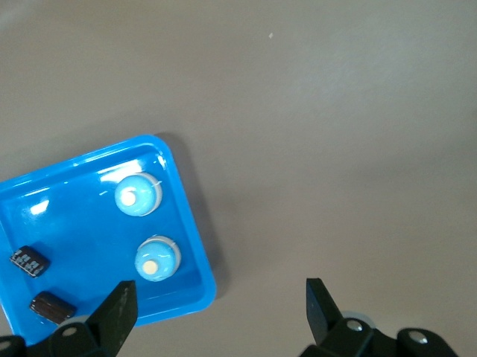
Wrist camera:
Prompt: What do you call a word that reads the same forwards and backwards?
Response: A palindrome

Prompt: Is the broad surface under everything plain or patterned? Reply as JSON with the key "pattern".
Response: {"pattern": "plain"}

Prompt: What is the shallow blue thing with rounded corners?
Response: A tray

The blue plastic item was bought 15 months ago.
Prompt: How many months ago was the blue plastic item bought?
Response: 15 months

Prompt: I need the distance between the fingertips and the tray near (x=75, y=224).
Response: around 37.0 centimeters

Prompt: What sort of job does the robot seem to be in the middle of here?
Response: Possibly picking up or sorting small objects

